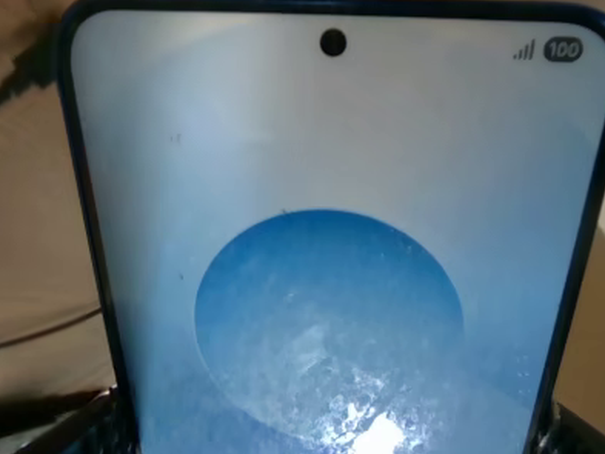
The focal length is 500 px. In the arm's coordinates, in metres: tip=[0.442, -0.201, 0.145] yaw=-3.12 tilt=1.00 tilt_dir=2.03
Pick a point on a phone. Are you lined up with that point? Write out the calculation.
Phone: at (344, 150)
Going straight down, the gripper lands at: (331, 428)
Offset right in the image ≈ 0.023 m
Offset up in the image ≈ 0.039 m
Image right, in the arm's axes = (cos(yaw), sin(yaw)) = (cos(-3.12), sin(-3.12)) = (-1.000, -0.022)
Image up, in the arm's axes = (-sin(yaw), cos(yaw)) = (0.022, -1.000)
Move = offset right × image right + offset up × image up = 0.023 × (-1.000, -0.022) + 0.039 × (0.022, -1.000) = (-0.022, -0.040) m
Target = tip + move = (0.442, -0.201) + (-0.022, -0.040) = (0.420, -0.241) m
Distance to move = √((-0.022)² + (-0.040)²) = 0.046 m
Lined up (within 0.02 m)? 0.046 ≥ 0.02, so no
